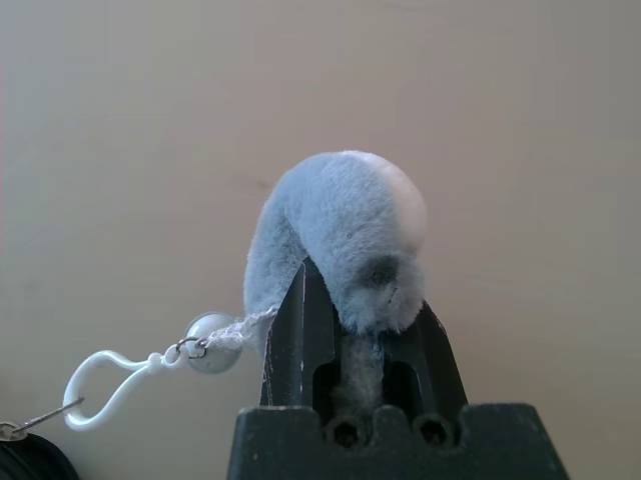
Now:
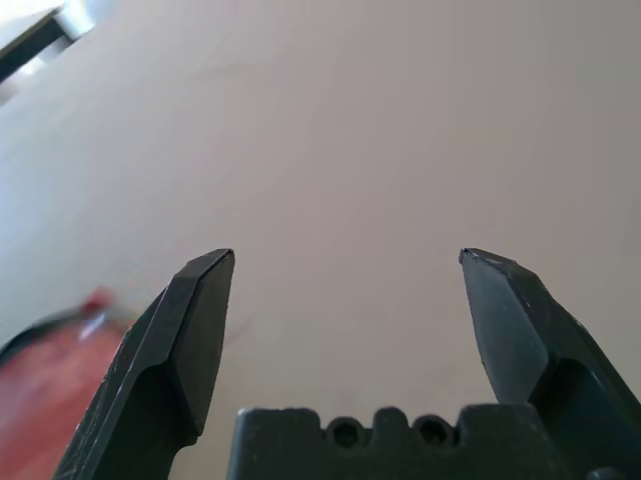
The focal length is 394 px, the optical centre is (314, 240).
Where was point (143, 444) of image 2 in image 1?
on the gripper
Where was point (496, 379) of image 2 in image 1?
on the gripper
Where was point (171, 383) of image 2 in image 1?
on the gripper
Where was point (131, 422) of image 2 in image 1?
on the gripper
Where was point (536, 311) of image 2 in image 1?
on the gripper
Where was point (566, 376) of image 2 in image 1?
on the gripper
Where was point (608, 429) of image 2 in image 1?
on the gripper
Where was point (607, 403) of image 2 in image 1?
on the gripper
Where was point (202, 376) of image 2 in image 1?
on the gripper
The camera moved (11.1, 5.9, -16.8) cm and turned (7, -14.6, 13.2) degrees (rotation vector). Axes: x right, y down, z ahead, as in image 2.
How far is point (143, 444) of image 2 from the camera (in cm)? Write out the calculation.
Match in image 1: it moves with the camera, so can't triangulate
Estimated depth ≈ 7.2 cm
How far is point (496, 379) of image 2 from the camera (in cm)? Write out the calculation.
Match in image 1: it moves with the camera, so can't triangulate
Estimated depth ≈ 9.8 cm
